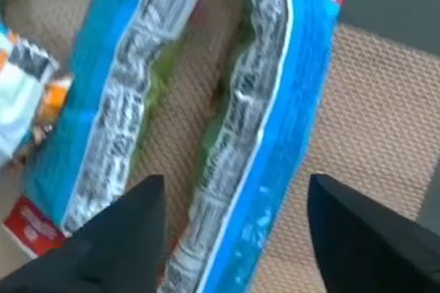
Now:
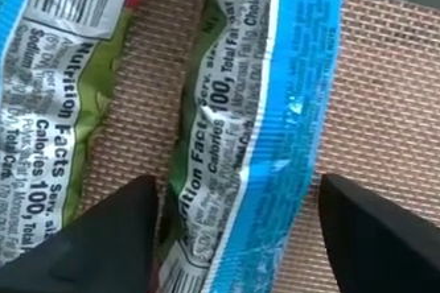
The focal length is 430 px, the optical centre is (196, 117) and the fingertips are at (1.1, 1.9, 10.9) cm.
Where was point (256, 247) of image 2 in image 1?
[264, 192]
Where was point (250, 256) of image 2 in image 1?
[260, 199]
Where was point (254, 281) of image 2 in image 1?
[261, 221]
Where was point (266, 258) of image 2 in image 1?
[271, 203]
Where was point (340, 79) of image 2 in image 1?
[328, 86]
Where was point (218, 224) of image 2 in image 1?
[238, 171]
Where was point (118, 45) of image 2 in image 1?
[178, 47]
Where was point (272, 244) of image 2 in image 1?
[276, 192]
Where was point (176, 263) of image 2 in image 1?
[202, 202]
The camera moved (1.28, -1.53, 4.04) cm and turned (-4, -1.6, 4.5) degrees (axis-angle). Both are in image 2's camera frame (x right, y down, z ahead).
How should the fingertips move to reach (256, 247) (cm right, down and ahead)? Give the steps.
Same point in image 1: (264, 192)
Lens distortion: small
Corrected for the turn = (264, 192) rotated by (4, 1.6, -4.5) degrees = (280, 156)
Disparity in y = 156 - 247 = -91 px
Pixels from centre = 156 - 117 = 39 px
Depth = (focal length * move down - pixels from centre * move ahead) / disparity = (430 * (-1.53) - 39 * 4.04) / (-91) = (-657.9 - 157.56) / (-91) = -815.46 / (-91) = 9.0 cm
Right of the camera = (x - centre x) * depth / focal length = (256 - 196) * 9.0 / 430 = 1.3 cm
Down from the camera = (y - centre y) * depth / focal length = (247 - 117) * 9.0 / 430 = 2.7 cm
Offset = (right, down, depth) - fingertips = (1.3, 2.7, 9.0) - (1.1, 1.9, 10.9) = (0.2, 0.8, -1.9) cm
Between the fingers? yes
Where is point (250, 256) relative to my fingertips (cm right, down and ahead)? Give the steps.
Same point in image 1: (260, 199)
Lens distortion: small
Corrected for the turn = (260, 199) rotated by (4, 1.6, -4.5) degrees = (277, 163)
Disparity in y = 163 - 256 = -93 px
Pixels from centre = 163 - 117 = 46 px
Depth = (focal length * move down - pixels from centre * move ahead) / disparity = (430 * (-1.53) - 46 * 4.04) / (-93) = (-657.9 - 185.84) / (-93) = -843.74 / (-93) = 9.1 cm
Right of the camera = (x - centre x) * depth / focal length = (250 - 196) * 9.1 / 430 = 1.1 cm
Down from the camera = (y - centre y) * depth / focal length = (256 - 117) * 9.1 / 430 = 2.9 cm
Offset = (right, down, depth) - fingertips = (1.1, 2.9, 9.1) - (1.1, 1.9, 10.9) = (0.0, 1.0, -1.8) cm
Between the fingers? yes
